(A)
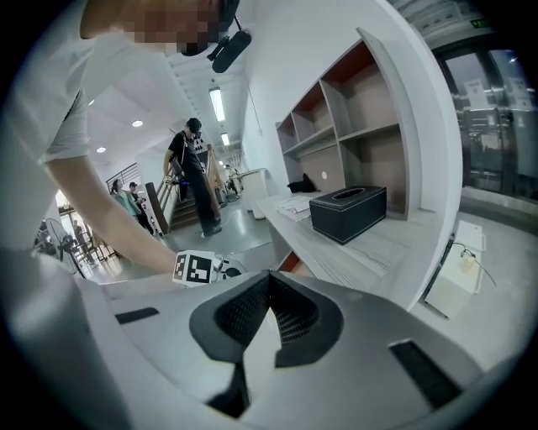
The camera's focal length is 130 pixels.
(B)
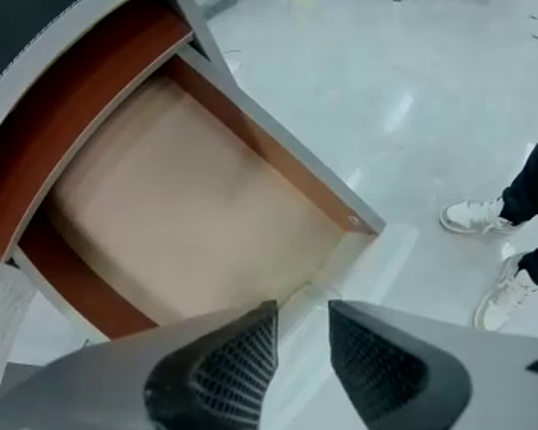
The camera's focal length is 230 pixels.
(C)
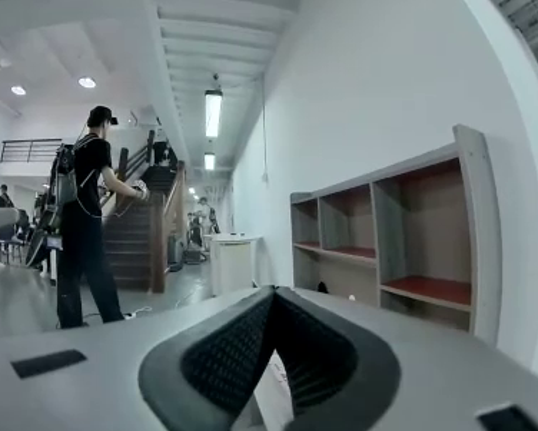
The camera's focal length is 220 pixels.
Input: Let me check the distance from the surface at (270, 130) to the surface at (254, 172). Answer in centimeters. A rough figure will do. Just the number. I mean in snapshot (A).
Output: 68
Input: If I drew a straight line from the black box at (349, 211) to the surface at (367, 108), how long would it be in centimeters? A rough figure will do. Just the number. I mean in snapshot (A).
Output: 48
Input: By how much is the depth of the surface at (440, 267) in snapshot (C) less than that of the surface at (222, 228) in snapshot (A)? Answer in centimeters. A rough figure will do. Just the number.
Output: 174
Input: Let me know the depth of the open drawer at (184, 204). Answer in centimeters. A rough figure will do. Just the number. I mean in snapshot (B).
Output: 19
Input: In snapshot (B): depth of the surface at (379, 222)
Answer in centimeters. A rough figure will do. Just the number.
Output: 17
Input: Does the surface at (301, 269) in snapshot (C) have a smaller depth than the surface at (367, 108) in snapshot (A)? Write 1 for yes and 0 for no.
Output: 0
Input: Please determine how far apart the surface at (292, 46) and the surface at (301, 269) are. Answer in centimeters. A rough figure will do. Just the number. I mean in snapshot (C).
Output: 163
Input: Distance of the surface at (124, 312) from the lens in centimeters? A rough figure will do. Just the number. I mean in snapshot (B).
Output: 17
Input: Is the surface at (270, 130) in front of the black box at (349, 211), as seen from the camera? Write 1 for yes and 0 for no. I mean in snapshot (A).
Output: 0
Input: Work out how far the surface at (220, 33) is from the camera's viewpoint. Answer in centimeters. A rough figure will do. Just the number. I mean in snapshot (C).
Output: 166
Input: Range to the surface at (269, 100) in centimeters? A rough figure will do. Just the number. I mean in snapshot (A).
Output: 121
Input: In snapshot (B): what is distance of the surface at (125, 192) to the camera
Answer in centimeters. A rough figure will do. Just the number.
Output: 18
